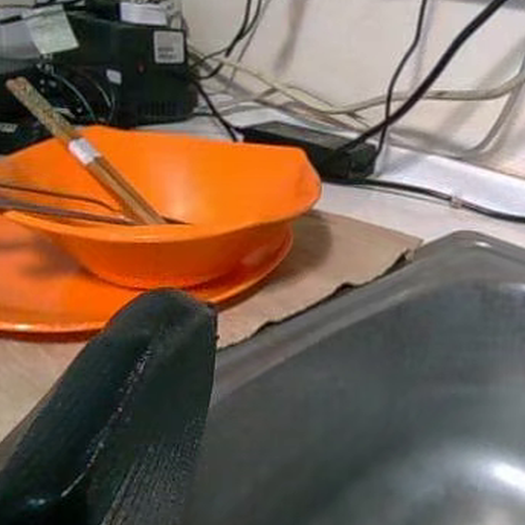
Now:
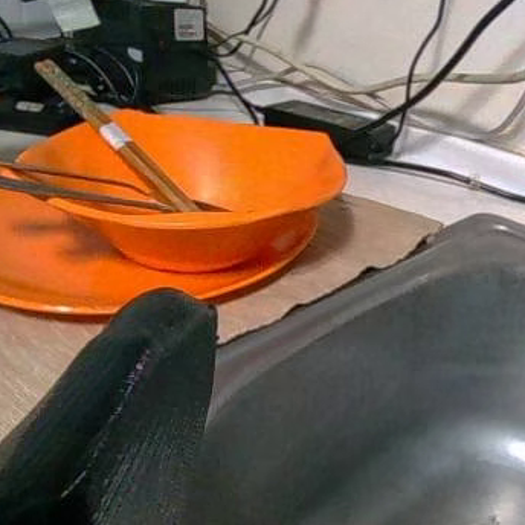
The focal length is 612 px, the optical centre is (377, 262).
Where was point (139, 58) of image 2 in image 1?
[117, 80]
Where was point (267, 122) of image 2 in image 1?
[245, 141]
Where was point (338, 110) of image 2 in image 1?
[318, 130]
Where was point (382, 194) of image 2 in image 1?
[362, 212]
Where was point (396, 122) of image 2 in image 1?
[375, 141]
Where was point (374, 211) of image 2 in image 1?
[353, 228]
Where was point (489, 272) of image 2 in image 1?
[470, 289]
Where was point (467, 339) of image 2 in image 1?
[449, 358]
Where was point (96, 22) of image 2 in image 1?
[75, 44]
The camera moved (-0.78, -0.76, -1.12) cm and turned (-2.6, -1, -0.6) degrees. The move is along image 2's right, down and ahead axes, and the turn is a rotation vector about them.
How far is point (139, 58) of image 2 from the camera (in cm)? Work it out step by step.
Same point in image 1: (117, 80)
Lens distortion: small
Without the rotation = (117, 80) rotated by (2.6, 1, 0.6) degrees = (128, 48)
Disparity in x = 128 - 139 = -11 px
Pixels from centre = 128 - 377 = -249 px
Depth = (focal length * move right - pixels from centre * move ahead) / disparity = (612 * (-0.78) - (-249) * (-1.12)) / (-11) = (-477.36 - 278.88) / (-11) = -756.24 / (-11) = 68.7 cm
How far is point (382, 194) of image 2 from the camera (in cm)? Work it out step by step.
Same point in image 1: (362, 212)
Lens distortion: small
Without the rotation = (362, 212) rotated by (2.6, 1, 0.6) degrees = (373, 184)
Disparity in y = 184 - 194 = -10 px
Pixels from centre = 184 - 262 = -78 px
Depth = (focal length * move down - pixels from centre * move ahead) / disparity = (612 * (-0.76) - (-78) * (-1.12)) / (-10) = (-465.12 - 87.36) / (-10) = -552.48 / (-10) = 55.2 cm
